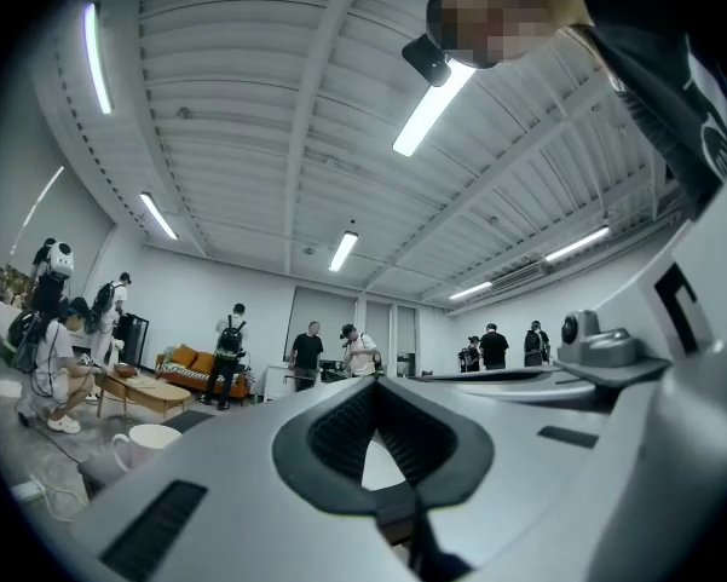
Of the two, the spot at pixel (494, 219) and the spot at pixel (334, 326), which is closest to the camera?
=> The spot at pixel (494, 219)
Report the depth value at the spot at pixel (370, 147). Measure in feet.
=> About 5.0 ft
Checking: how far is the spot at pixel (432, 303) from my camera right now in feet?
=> About 16.2 ft
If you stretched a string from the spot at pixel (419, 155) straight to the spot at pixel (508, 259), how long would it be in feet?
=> About 8.3 ft
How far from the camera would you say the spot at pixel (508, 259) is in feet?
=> About 9.0 ft
